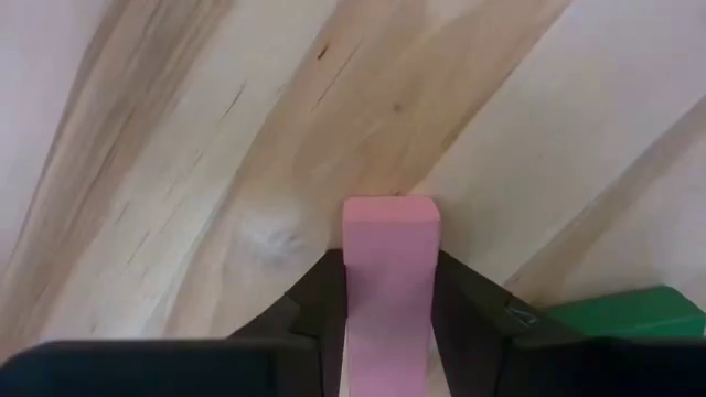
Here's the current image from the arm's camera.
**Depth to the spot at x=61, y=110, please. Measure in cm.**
~8.7 centimetres

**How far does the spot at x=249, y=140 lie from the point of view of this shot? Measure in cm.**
~8.9 centimetres

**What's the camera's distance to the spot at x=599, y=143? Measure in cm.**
~8.8 centimetres

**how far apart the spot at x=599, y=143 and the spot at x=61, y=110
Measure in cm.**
~13.3 centimetres

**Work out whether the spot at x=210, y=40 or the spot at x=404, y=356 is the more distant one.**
The spot at x=404, y=356

